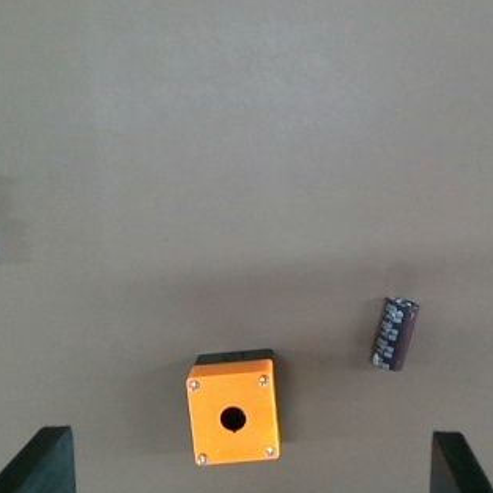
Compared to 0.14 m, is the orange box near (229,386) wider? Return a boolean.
false

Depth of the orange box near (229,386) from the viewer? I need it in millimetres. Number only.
511

